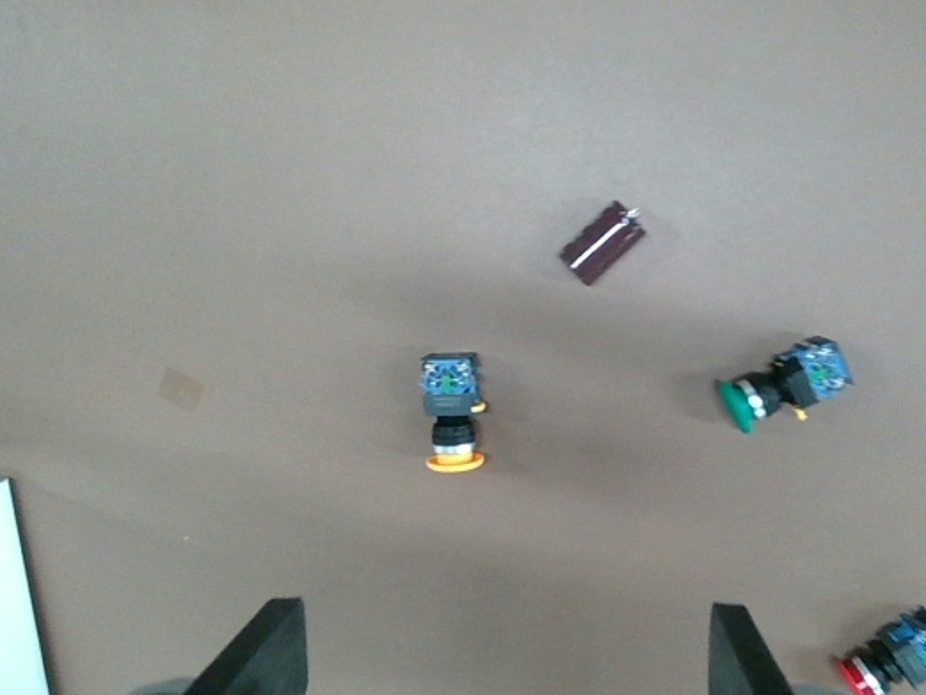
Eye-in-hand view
Prompt: What's the forward offset of the red button from the fingertips along the tool axis?
A. 0.295 m B. 0.154 m
Response: A. 0.295 m

Prompt: Does pointing the jaws straight at the red button require an upward or a downward shift in the gripper camera image?
A. up B. down
Response: B. down

Prompt: left or right of the gripper, the red button?
A. left B. right
Response: B. right

